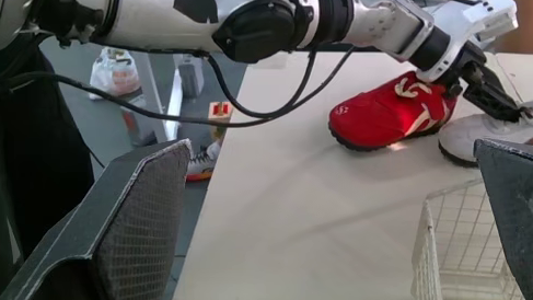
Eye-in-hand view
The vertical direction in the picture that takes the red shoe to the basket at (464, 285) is down.
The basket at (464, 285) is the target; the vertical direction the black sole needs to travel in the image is down.
